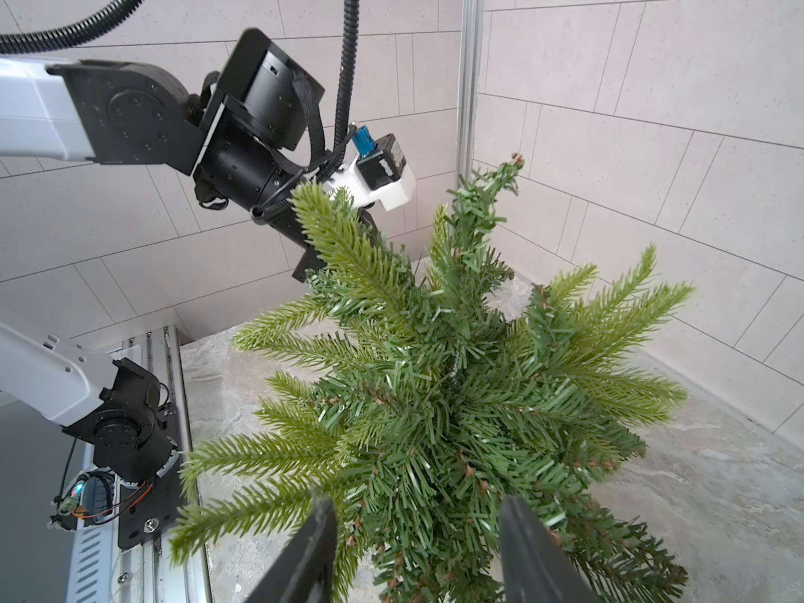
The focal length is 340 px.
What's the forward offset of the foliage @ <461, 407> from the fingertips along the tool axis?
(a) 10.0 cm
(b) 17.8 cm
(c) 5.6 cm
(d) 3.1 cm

(a) 10.0 cm

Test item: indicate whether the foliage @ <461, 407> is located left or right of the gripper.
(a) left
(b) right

(b) right

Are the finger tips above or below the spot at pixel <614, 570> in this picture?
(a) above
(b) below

(a) above

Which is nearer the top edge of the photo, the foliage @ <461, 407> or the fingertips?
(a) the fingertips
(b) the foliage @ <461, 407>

(b) the foliage @ <461, 407>

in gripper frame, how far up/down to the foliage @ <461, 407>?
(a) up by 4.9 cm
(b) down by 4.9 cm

(b) down by 4.9 cm

